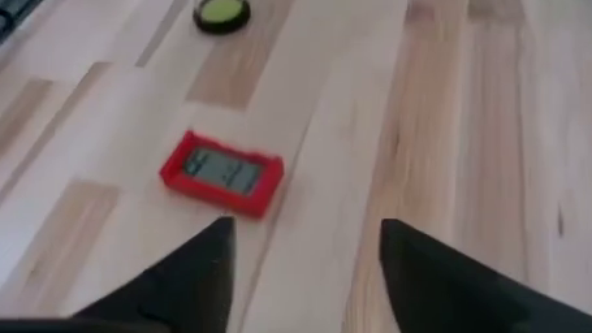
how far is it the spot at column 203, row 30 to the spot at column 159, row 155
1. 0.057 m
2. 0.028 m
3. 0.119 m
3. 0.119 m
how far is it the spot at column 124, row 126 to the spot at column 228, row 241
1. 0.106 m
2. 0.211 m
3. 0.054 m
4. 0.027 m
2. 0.211 m
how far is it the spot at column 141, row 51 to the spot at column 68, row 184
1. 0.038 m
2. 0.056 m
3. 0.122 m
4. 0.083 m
3. 0.122 m
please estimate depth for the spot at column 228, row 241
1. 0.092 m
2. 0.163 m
1. 0.092 m
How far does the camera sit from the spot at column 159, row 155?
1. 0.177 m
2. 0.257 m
2. 0.257 m
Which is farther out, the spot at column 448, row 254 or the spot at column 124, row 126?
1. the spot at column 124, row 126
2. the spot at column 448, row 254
1. the spot at column 124, row 126
